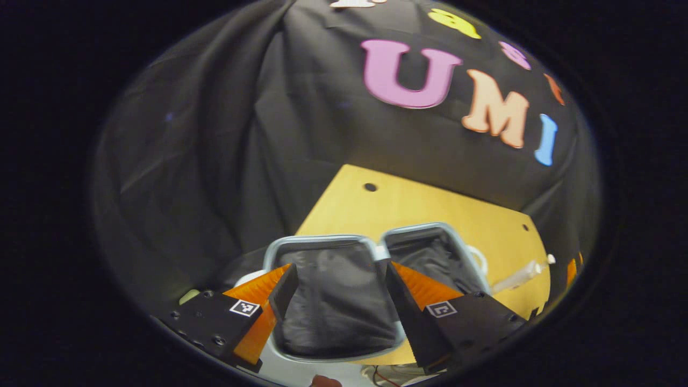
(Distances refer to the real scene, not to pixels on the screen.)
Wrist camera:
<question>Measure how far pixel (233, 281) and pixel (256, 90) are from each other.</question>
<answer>about 114.4 cm</answer>
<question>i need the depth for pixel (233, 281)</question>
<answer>about 74.3 cm</answer>
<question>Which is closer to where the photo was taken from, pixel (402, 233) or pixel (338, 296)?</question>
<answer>pixel (338, 296)</answer>
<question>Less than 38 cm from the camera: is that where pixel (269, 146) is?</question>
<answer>no</answer>
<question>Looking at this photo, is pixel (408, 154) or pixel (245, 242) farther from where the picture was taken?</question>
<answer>pixel (245, 242)</answer>
